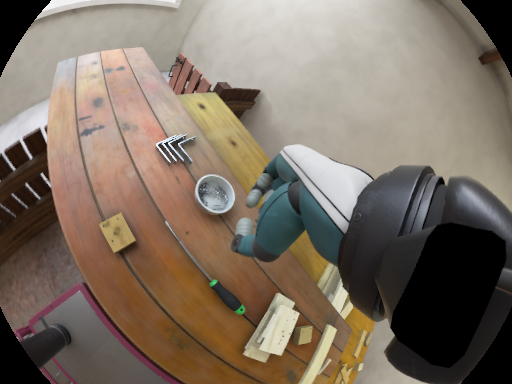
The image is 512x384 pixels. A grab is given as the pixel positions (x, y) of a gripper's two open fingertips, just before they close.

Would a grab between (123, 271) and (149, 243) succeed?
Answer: No

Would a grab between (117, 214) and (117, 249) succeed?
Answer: No

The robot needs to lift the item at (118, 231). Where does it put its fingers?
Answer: [[103, 243], [132, 224]]

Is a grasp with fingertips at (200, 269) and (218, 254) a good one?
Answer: No

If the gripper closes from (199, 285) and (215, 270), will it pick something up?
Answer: Yes

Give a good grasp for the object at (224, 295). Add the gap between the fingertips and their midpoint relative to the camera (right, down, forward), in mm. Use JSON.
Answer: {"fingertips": [[202, 296], [228, 279]], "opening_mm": 67, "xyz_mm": [-80, 192, 296]}

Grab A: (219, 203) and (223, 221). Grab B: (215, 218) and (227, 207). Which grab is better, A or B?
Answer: A

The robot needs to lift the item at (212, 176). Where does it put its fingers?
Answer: [[200, 177], [217, 205]]

